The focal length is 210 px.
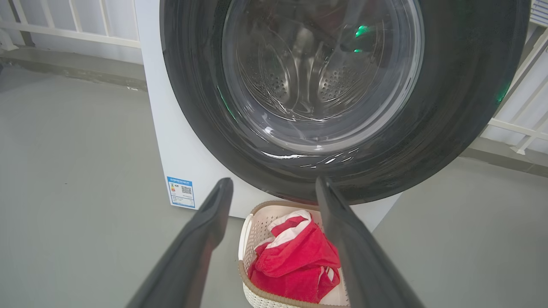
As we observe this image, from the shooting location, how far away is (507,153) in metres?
1.159

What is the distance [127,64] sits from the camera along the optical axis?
3.899 ft

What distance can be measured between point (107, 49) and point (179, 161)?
1127 millimetres

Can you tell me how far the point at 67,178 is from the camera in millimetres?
640

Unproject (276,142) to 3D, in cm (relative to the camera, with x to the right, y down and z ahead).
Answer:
(0.5, -1.3, 42.4)

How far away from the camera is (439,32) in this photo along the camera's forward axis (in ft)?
0.901

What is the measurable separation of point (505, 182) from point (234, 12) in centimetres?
153.1

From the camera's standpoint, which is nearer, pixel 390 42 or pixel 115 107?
pixel 390 42

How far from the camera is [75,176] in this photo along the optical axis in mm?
648

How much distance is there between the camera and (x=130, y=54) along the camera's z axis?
1.143 metres

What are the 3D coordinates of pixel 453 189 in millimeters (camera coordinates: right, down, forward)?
(813, 186, 914)

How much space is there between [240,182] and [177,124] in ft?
0.655

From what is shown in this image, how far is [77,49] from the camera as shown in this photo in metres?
1.143

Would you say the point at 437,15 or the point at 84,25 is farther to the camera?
the point at 84,25

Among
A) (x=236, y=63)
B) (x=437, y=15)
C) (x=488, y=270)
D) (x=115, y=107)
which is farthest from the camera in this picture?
(x=115, y=107)

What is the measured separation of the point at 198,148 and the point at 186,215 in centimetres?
24.6

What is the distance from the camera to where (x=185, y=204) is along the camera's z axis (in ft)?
1.951

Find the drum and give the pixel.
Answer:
(299, 77)
